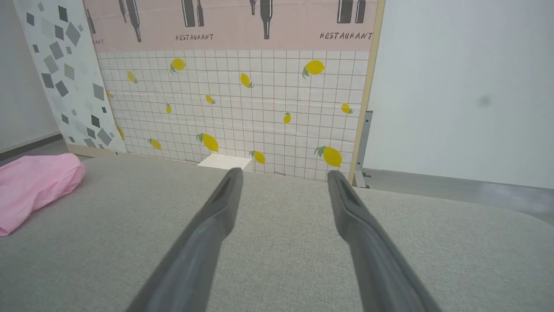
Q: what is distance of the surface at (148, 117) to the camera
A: 1.11m
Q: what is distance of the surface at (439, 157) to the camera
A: 0.97m
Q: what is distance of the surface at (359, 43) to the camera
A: 0.73m
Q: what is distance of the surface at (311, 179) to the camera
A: 0.99m
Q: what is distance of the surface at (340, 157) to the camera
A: 0.91m
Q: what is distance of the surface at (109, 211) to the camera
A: 0.34m
